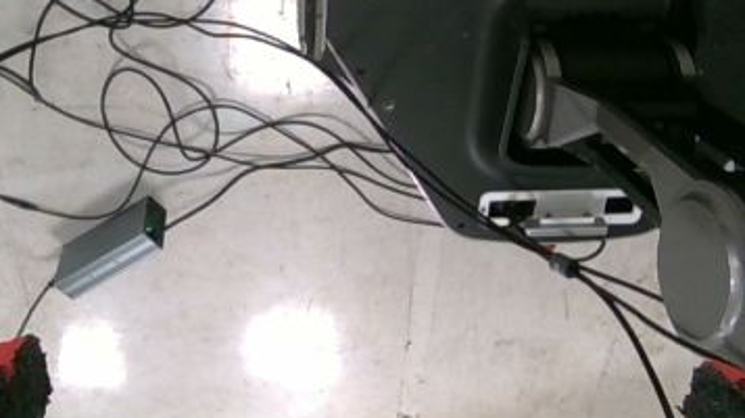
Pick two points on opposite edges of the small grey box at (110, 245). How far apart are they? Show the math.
True size ≈ 22.2 cm
Endpoints: (55, 278), (165, 214)
Size in the image = √((165 − 55)² + (278 − 214)²) = 127 px
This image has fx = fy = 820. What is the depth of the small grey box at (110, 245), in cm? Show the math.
Distance = focal length × true size ÷ size in the image = 820 × 22.2 ÷ 127 = 143.3 cm
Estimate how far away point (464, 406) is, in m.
1.899
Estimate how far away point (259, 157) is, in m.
1.395
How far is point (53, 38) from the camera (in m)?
1.226
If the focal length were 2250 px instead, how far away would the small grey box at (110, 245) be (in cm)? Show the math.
Distance = focal length × true size ÷ size in the image = 2250 × 22.2 ÷ 127 = 393.3 cm
